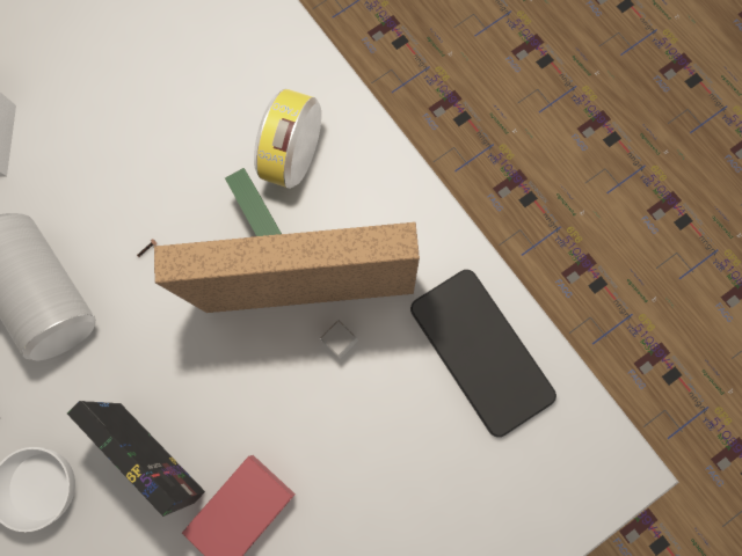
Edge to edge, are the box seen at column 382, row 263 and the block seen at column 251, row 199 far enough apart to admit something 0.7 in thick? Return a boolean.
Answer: False
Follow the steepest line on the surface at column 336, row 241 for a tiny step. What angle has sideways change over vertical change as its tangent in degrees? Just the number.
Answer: 90
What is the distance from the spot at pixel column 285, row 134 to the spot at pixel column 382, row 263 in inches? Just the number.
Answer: 6.3
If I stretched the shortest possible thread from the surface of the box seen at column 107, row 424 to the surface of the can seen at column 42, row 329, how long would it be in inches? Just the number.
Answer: 2.7
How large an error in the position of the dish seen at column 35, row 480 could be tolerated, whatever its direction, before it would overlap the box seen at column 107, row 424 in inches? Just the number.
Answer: 1.9
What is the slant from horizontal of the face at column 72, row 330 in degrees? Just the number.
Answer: 89
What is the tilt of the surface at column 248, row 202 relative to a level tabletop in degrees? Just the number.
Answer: 0
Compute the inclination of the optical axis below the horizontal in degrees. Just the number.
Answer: 78
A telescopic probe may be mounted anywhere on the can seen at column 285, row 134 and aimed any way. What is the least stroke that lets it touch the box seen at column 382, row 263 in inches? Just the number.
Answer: 2.9
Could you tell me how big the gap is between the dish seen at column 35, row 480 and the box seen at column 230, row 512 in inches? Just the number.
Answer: 4.0
